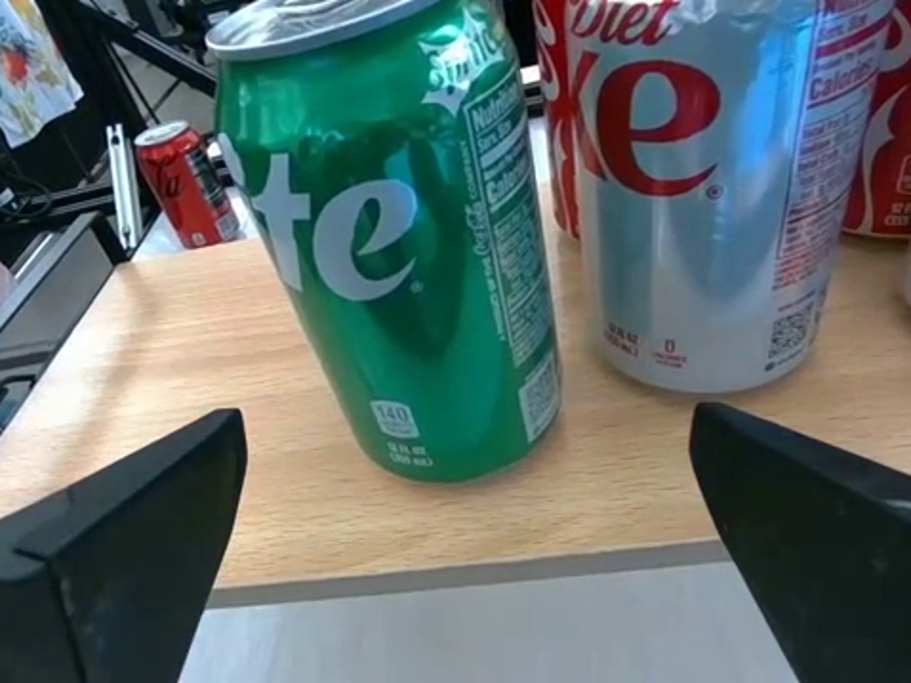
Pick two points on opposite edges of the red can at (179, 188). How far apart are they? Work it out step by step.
Actual size ≈ 6.3 cm
Edge pixels: (156, 199), (214, 174)
Size in pixels = √((214 − 156)² + (199 − 174)²) = 63 px
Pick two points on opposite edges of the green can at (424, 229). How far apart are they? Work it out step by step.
Actual size ≈ 5.9 cm
Edge pixels: (270, 251), (538, 214)
Size in pixels = √((538 − 270)² + (251 − 214)²) = 271 px
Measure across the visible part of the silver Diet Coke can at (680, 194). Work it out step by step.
Actual size ≈ 6.2 cm
Edge pixels: (578, 194), (847, 194)
Size in pixels = 847 − 578 = 269 px
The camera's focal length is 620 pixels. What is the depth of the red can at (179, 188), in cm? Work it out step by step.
Distance from the camera = focal length × actual size / size in pixels = 620 × 6.3 / 63 = 62.0 cm
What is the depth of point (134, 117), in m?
0.726
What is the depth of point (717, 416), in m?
0.100
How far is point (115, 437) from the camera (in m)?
0.226
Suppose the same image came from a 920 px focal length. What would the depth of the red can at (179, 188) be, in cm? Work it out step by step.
Distance from the camera = focal length × actual size / size in pixels = 920 × 6.3 / 63 = 92.0 cm
